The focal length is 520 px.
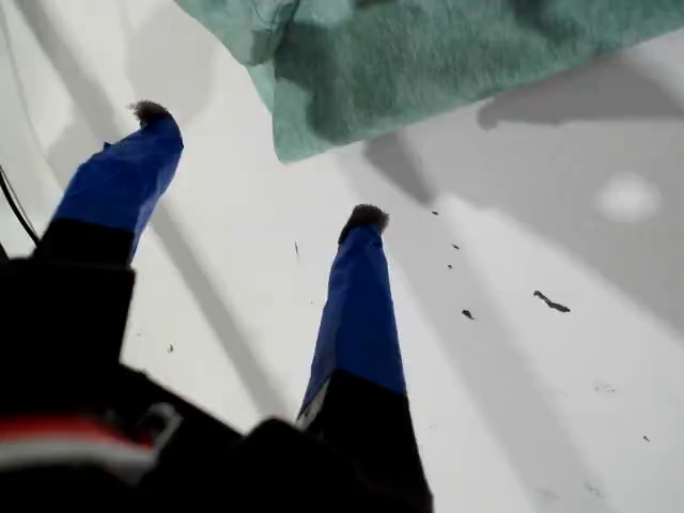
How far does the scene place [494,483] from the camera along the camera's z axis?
0.741 ft

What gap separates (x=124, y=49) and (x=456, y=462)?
0.247 metres

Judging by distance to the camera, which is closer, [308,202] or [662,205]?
[662,205]

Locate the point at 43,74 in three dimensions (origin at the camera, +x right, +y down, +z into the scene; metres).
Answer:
(-0.173, -0.107, 0.311)

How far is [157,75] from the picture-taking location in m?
0.246

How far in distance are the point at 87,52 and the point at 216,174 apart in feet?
0.325

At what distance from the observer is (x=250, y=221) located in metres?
0.255

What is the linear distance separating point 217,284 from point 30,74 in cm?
17.2

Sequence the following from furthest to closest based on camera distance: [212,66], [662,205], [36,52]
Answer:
[36,52] → [212,66] → [662,205]

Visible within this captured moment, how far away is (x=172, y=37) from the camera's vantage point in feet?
0.744

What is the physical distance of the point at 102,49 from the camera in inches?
10.45

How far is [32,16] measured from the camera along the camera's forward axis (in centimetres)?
28.8

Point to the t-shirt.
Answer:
(428, 63)

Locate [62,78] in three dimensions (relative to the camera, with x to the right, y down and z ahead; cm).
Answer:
(-15.7, -10.1, 30.0)

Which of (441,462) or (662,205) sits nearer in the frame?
(662,205)

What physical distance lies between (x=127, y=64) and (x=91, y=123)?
0.212 feet

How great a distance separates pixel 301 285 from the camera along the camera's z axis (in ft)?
0.833

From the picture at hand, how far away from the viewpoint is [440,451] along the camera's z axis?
9.38 inches
